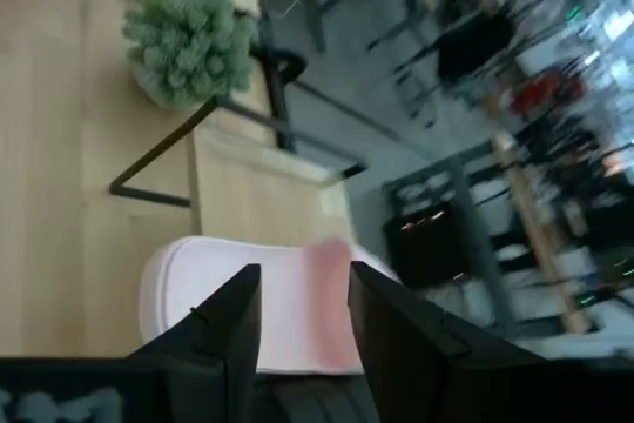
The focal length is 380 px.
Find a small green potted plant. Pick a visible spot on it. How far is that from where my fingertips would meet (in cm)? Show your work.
Where the fingertips would meet: pixel (302, 278), depth ≈ 10.9 cm
Small green potted plant: pixel (188, 42), depth ≈ 37.4 cm
Forward = object depth − fingertip depth = 37.4 − 10.9 = 26.5 cm
Right of the fingertips ≈ -8.7 cm
Down from the fingertips ≈ -18.7 cm
Straight-line distance = √(forward² + right² + down²) = √(26.5² + (-8.7)² + (-18.7)²) = 33.6 cm
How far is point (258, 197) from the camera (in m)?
0.322
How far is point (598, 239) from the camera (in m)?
2.131
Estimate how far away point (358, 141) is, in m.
2.822
